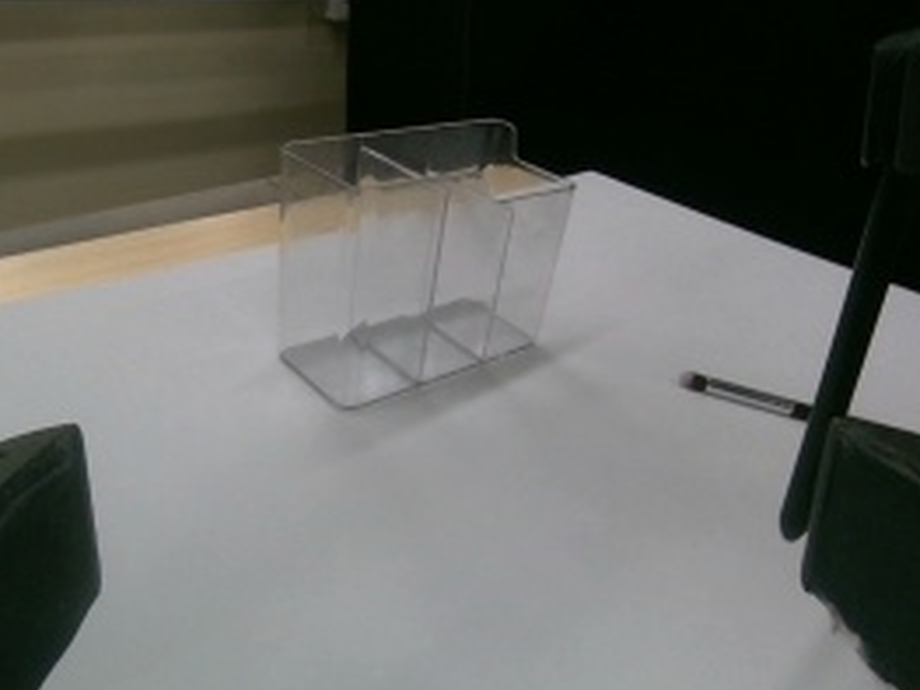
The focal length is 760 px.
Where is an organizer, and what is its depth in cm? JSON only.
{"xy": [421, 253], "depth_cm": 30.6}
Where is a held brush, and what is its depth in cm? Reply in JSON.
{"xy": [848, 352], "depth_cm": 16.5}
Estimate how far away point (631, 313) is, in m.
0.435
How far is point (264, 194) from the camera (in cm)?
170.3
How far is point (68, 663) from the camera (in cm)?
21.8
